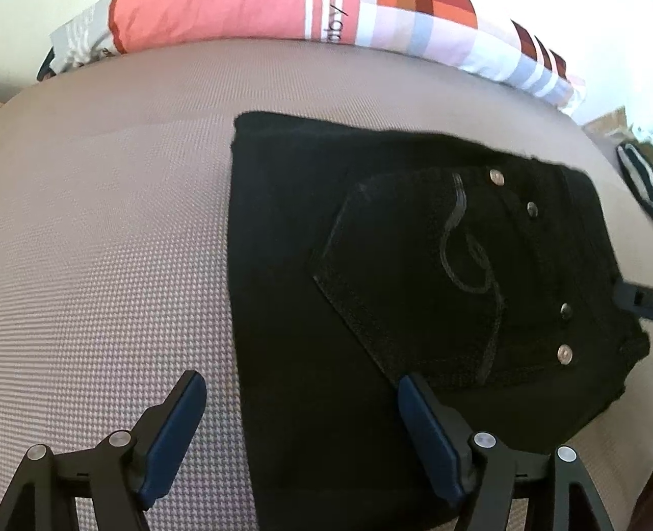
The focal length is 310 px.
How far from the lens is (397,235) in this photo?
0.471 ft

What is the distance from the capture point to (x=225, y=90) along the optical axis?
0.267 meters

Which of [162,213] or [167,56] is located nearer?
[162,213]

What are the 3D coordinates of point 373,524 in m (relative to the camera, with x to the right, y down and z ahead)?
(0.019, 0.092, 0.084)

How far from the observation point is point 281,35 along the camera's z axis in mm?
373

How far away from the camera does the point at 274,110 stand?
0.821ft

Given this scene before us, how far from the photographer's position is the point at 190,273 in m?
0.151

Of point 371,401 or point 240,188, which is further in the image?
point 240,188

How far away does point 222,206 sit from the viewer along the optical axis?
7.05 inches

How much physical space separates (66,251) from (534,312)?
26.7 centimetres

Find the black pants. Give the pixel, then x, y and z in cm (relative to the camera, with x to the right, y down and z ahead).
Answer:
[401, 262], at (3.4, -0.1, 13.7)

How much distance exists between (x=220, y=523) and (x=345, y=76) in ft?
1.318

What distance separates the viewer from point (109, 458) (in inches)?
2.04

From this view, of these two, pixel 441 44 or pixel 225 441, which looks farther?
pixel 441 44

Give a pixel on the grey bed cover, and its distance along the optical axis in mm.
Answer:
[70, 252], 146 mm

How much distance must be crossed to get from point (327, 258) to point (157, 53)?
17.28 inches

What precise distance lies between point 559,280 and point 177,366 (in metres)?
0.202

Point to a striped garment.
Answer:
(651, 191)

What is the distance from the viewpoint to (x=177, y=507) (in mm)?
89

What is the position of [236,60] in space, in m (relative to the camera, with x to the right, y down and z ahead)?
(-0.103, -0.256, 0.318)
